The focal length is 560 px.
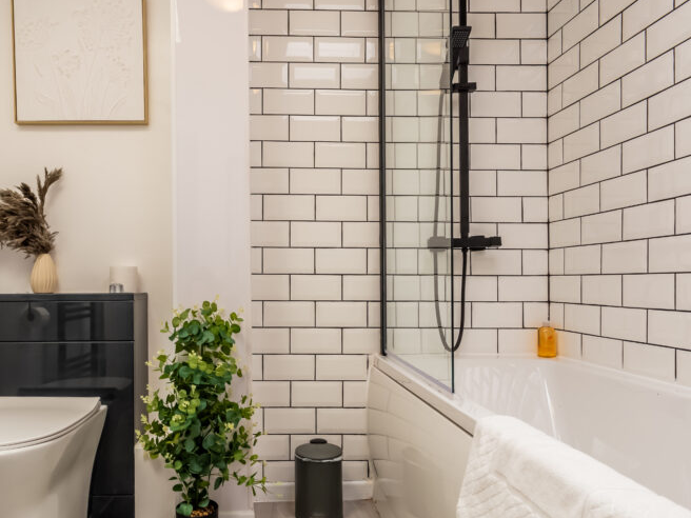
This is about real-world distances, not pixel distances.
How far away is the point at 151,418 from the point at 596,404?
1635 mm

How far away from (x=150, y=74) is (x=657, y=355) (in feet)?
7.28

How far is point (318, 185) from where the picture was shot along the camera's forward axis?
7.89ft

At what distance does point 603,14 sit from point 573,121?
1.29 feet

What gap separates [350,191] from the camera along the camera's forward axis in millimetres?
2413

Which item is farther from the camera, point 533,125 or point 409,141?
point 533,125

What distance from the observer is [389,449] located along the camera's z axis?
1.93 m

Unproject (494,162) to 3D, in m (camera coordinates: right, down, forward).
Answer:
(0.64, -0.42, 2.41)

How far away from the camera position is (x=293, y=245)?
2403 mm

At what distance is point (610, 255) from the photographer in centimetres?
196

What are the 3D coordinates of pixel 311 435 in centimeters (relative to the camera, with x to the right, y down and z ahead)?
(-15, 75, 239)

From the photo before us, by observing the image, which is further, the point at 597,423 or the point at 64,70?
the point at 64,70

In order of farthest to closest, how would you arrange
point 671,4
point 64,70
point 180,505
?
1. point 64,70
2. point 180,505
3. point 671,4

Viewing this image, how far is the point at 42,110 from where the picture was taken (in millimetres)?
2361

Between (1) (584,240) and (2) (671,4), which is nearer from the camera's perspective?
(2) (671,4)

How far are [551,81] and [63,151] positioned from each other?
6.93 ft

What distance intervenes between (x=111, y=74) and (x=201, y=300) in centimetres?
108

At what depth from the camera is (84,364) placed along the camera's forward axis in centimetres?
215

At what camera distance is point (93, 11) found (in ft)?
7.75

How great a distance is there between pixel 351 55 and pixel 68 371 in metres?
1.73

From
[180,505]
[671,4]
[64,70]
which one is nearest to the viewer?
[671,4]

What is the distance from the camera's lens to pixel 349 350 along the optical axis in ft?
7.90

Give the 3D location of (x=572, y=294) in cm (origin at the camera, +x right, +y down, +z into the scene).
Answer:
(90, 14, 222)
